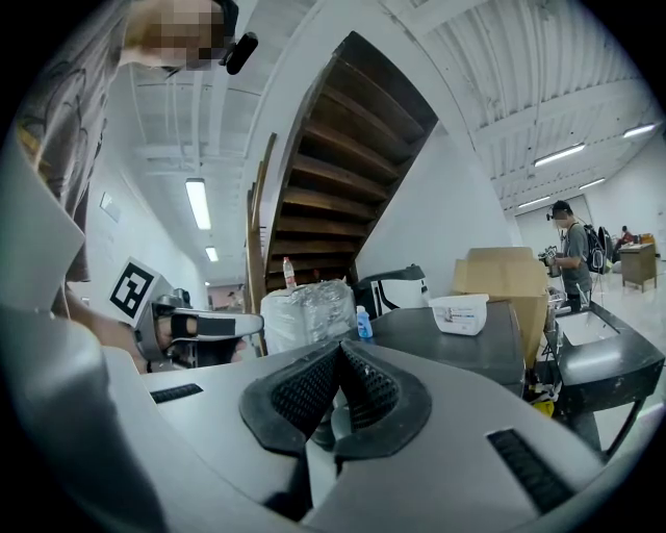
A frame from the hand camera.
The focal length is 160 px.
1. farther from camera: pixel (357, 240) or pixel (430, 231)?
Pixel (357, 240)
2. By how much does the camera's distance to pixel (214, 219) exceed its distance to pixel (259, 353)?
0.62 m
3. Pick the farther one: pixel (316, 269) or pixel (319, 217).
Pixel (316, 269)
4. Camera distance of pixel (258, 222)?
1.56 m
